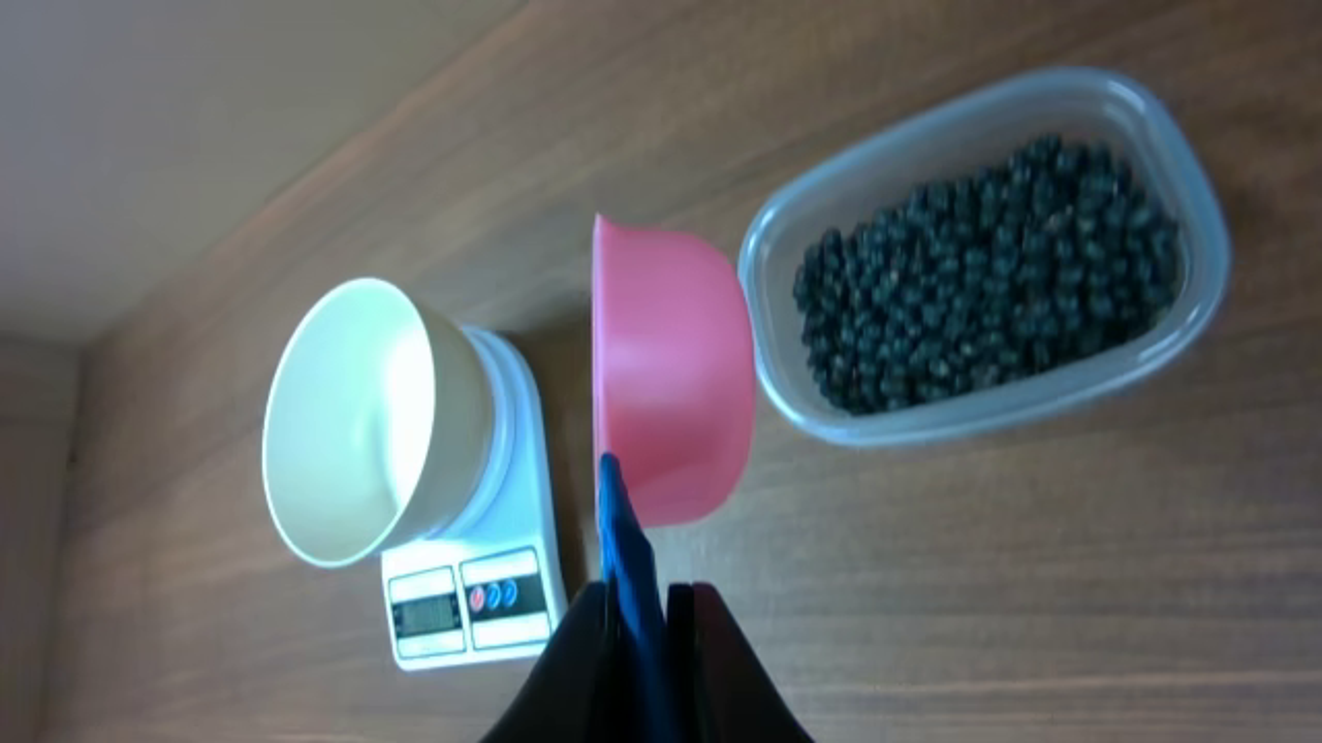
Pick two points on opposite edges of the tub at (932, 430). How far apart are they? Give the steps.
Physical size ≈ 12.4 cm
Opposite edges: (923, 114), (1037, 420)
Size in the image = √((1037 - 923)² + (420 - 114)²) = 327 px
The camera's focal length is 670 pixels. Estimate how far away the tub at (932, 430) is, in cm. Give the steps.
Distance = focal length × physical size / size in the image = 670 × 12.4 / 327 = 25.4 cm
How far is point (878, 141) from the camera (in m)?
0.268
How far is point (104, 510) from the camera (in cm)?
80.9
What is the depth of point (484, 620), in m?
0.413
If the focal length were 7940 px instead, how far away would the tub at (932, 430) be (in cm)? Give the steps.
Distance = focal length × physical size / size in the image = 7940 × 12.4 / 327 = 301.1 cm
